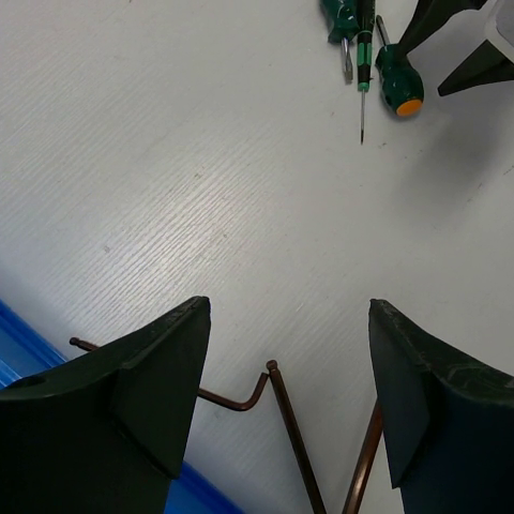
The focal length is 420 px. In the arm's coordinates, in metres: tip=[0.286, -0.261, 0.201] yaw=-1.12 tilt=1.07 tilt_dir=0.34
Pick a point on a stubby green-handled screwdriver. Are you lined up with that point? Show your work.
Stubby green-handled screwdriver: pixel (345, 20)
Spot straight below the gripper: (249, 322)
Gap right in the picture ≈ 0.072 m
Gap up in the picture ≈ 0.252 m
Picture right, in the arm's axes = (cos(yaw), sin(yaw)) = (cos(-1.12), sin(-1.12)) = (0.436, -0.900)
Picture up, in the arm's axes = (-sin(yaw), cos(yaw)) = (0.900, 0.436)
Move = gap right * picture right + gap up * picture up = 0.072 * (0.436, -0.900) + 0.252 * (0.900, 0.436) = (0.258, 0.045) m
Goal = tip + move = (0.286, -0.261) + (0.258, 0.045) = (0.544, -0.216) m
Length of the move = sqrt(0.258^2 + 0.045^2) = 0.262 m
Lined up (within 0.02 m)? 0.262 >= 0.02, so no
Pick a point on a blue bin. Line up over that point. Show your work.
Blue bin: pixel (6, 352)
Spot straight below the gripper: (249, 322)
Gap right in the picture ≈ -0.146 m
Gap up in the picture ≈ -0.021 m
Picture right, in the arm's axes = (cos(yaw), sin(yaw)) = (cos(-1.12), sin(-1.12)) = (0.436, -0.900)
Picture up, in the arm's axes = (-sin(yaw), cos(yaw)) = (0.900, 0.436)
Move = gap right * picture right + gap up * picture up = -0.146 * (0.436, -0.900) + (-0.021) * (0.900, 0.436) = (-0.083, 0.122) m
Goal = tip + move = (0.286, -0.261) + (-0.083, 0.122) = (0.203, -0.139) m
Length of the move = sqrt((-0.083)^2 + 0.122^2) = 0.148 m
Lined up before the move (within 0.02 m)? 0.148 >= 0.02, so no
